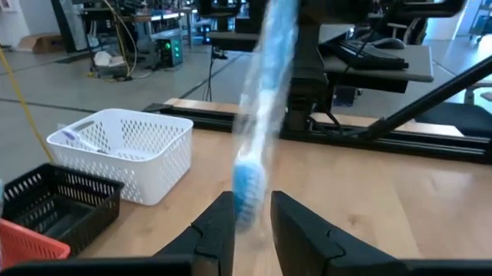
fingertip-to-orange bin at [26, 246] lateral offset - 228 millimetres left
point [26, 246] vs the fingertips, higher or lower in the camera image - lower
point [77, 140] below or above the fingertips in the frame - above
